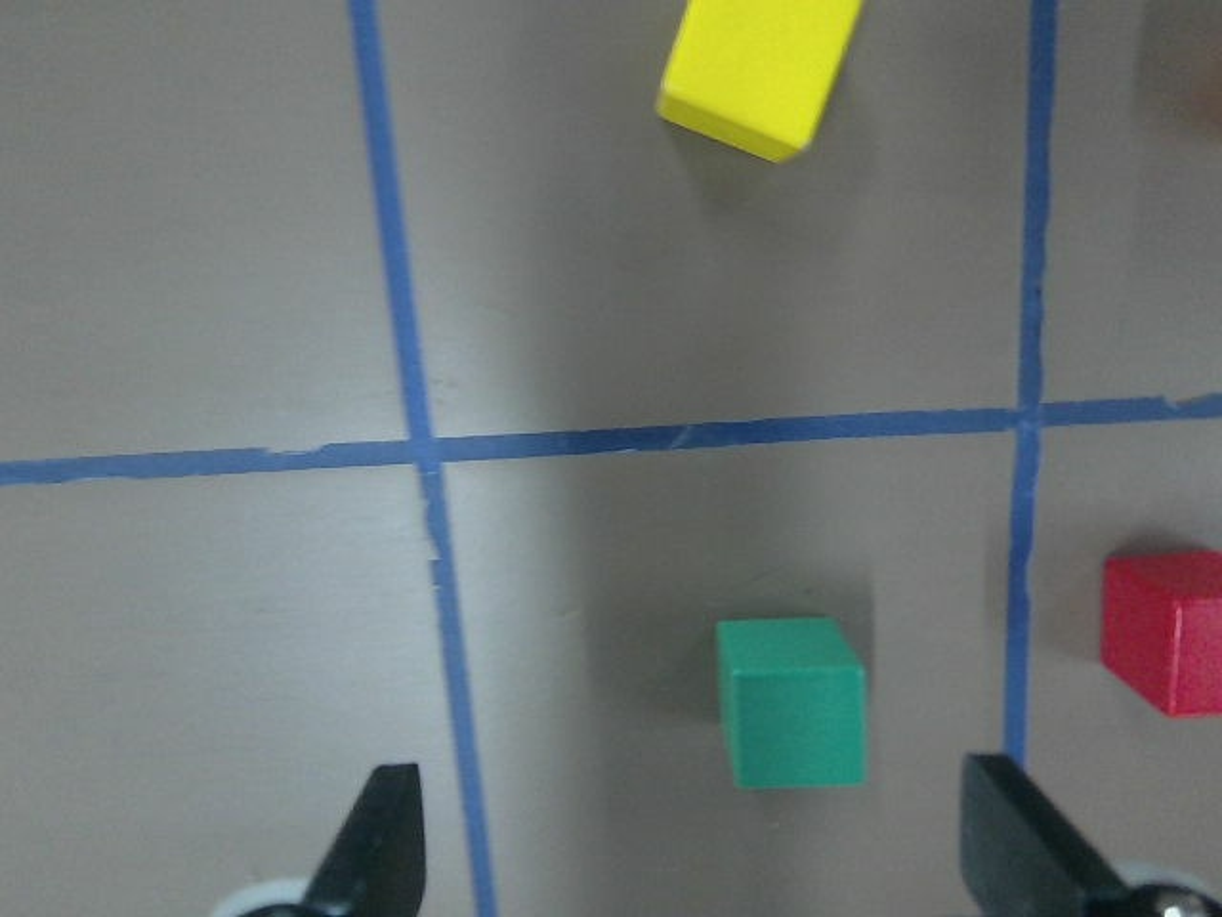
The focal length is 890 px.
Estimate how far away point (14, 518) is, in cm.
40.3
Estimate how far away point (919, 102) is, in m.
0.363
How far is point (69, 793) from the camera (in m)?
0.431
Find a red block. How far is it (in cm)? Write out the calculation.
Position in the image: (1159, 597)
Endpoints: (1161, 554), (1161, 709)
Apparent size = 709 - 554 = 155 px
Actual size ≈ 7.0 cm
Depth = focal length * actual size / apparent size = 890 * 7.0 / 155 = 40.2 cm
